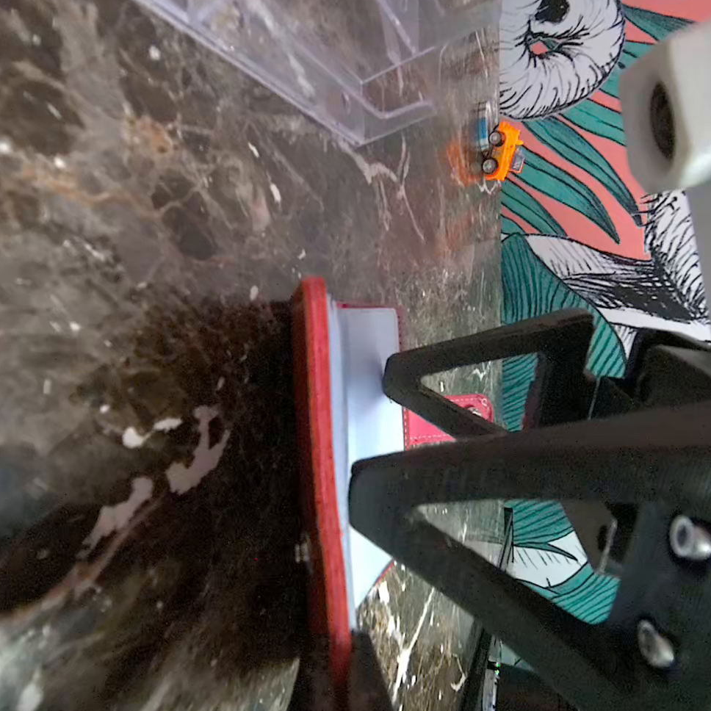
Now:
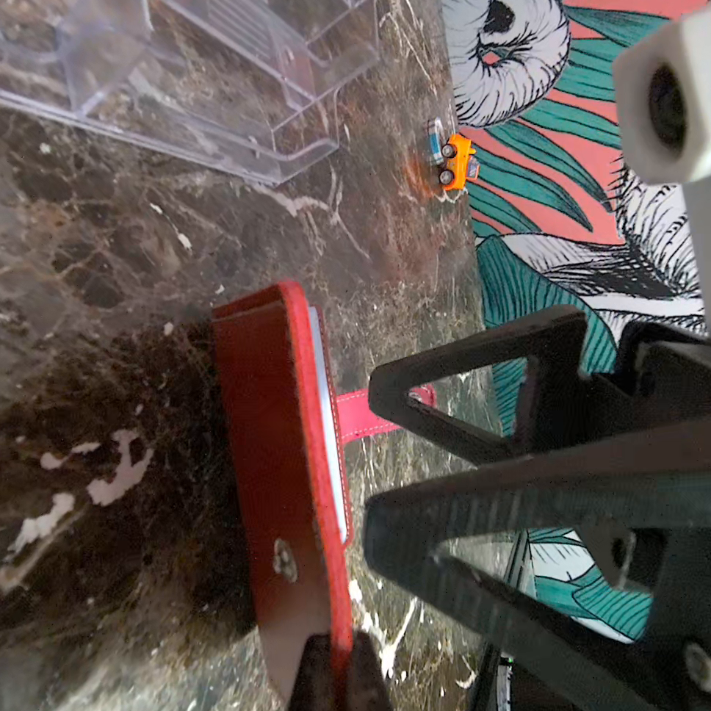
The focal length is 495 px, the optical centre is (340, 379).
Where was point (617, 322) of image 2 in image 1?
[630, 334]
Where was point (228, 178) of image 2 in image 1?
[319, 129]
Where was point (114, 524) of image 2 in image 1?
[187, 516]
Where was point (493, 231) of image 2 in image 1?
[518, 228]
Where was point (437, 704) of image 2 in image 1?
[435, 707]
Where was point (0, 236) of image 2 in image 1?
[101, 154]
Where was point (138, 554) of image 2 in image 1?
[207, 552]
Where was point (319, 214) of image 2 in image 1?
[389, 185]
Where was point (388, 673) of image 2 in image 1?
[402, 677]
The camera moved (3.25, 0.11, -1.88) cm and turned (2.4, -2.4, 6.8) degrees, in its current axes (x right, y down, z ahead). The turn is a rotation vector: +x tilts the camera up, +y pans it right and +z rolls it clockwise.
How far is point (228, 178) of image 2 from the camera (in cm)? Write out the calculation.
Same point in image 1: (319, 129)
Lens distortion: small, but non-square pixels can throw off triangulation
Depth by eye ~ 18.4 cm
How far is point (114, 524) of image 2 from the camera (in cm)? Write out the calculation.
Same point in image 1: (187, 516)
Lens distortion: small, but non-square pixels can throw off triangulation
Depth by eye ~ 12.4 cm
